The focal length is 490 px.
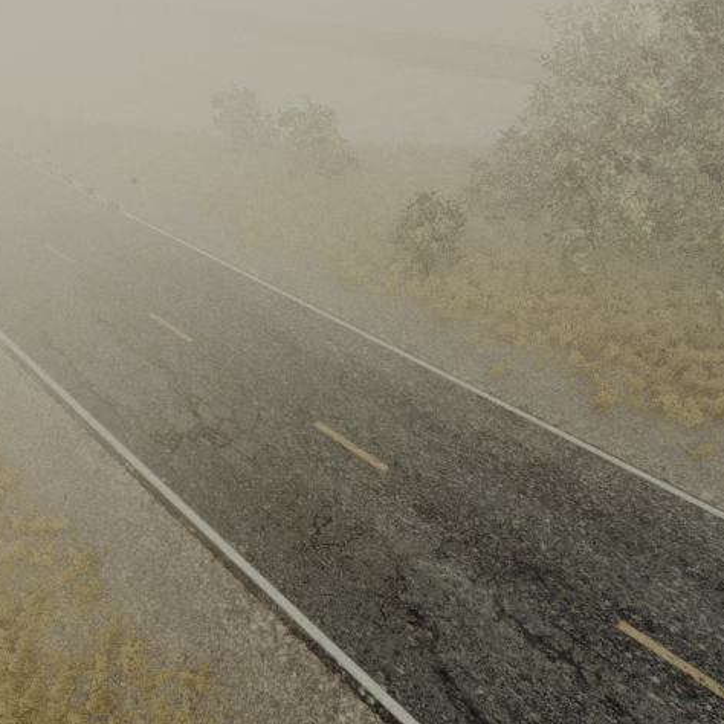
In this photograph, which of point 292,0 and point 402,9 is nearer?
point 402,9

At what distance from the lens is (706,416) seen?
503 inches

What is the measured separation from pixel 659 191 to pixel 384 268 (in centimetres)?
901

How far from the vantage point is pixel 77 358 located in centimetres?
1417

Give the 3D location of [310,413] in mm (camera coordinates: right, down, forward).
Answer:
(-1345, 1352, 12446)

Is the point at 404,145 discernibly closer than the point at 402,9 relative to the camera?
Yes

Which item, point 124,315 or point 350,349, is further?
point 124,315

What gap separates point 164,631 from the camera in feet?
28.6

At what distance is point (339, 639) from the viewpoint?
8.54 metres

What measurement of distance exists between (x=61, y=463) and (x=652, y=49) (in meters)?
17.2

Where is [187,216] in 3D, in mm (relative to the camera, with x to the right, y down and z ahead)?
(-7682, -6291, 21341)

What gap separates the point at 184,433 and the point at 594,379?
35.9 feet

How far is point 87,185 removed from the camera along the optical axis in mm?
23973

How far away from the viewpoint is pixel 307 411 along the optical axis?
12.5 m

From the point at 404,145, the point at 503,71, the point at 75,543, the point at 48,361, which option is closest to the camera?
the point at 75,543

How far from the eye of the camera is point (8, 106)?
33546 millimetres

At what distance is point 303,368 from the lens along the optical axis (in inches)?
539

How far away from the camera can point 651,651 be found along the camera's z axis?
8.40m

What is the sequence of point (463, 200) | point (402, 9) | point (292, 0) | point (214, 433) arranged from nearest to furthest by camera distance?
point (214, 433)
point (463, 200)
point (402, 9)
point (292, 0)

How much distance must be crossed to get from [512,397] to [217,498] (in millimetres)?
7958
